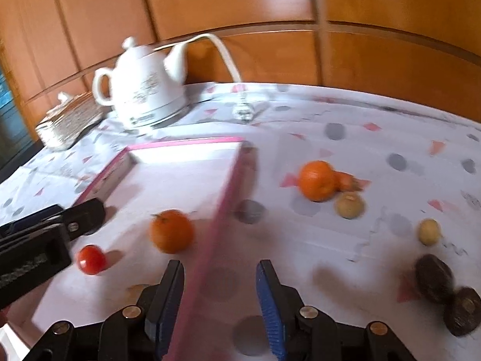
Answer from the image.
Would the white kettle need a longer hook than the small tan round fruit at (350, 204) to pull it in to the camera?
yes

Imagine showing someone this image flipped left-to-right; which object would they see farther right, the small tan round fruit at (350, 204) or the white kettle?
the white kettle

Sweeping the orange fruit at (170, 227) closer to the small tan round fruit at (350, 204): fingers go on which side of the orange fruit at (170, 227), right or left, in the camera view?
left

If I push the white kettle from its right side, will it move toward the centre or away from the centre of the photo?
away from the centre

If the white kettle and the small tan round fruit at (350, 204) were lined up directly in front of the lens without changing how far each is from it, which would be at least partly hidden, the white kettle or the small tan round fruit at (350, 204)?
the white kettle

